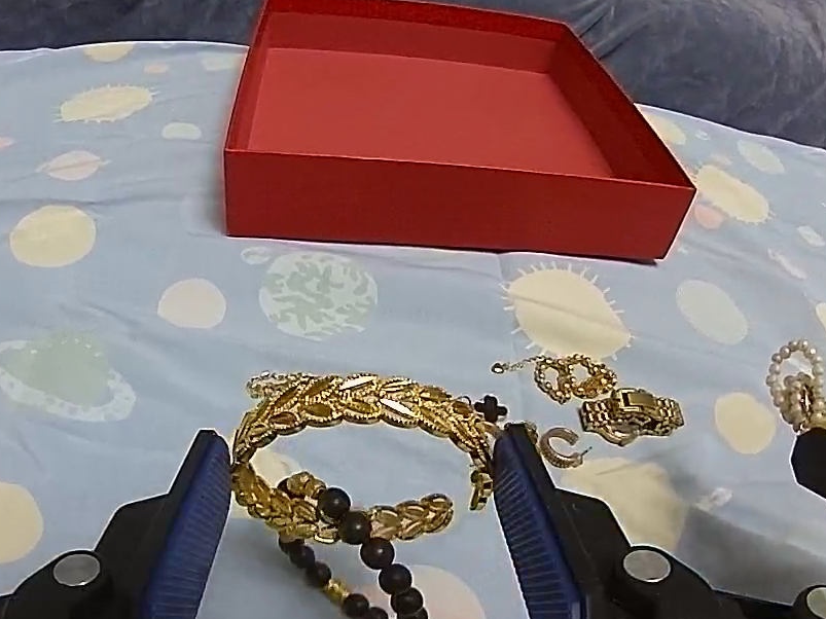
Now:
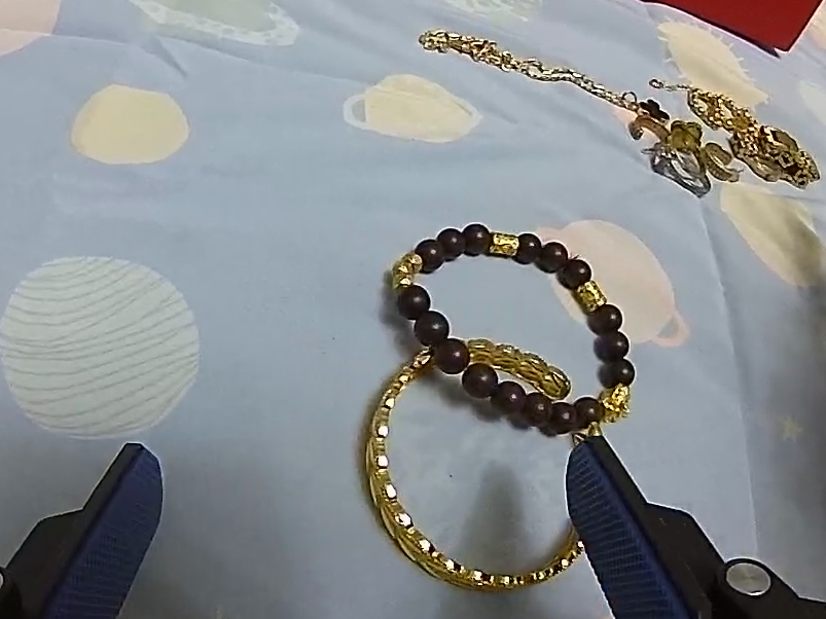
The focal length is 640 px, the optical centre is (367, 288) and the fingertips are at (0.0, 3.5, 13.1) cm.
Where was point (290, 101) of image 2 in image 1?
[125, 482]
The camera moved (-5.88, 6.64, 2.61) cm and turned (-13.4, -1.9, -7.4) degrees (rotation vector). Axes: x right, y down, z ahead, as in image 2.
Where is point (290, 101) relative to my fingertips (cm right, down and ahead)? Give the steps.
Same point in image 1: (125, 482)
Lens distortion: too large to triangulate
Depth ≈ 19.0 cm
Right of the camera ≈ -2.4 cm
Down from the camera ≈ -5.8 cm
Offset = (right, down, depth) - fingertips = (-2.4, -5.8, 19.0) - (0.0, 3.5, 13.1) = (-2.4, -9.3, 5.9) cm
Between the fingers? no
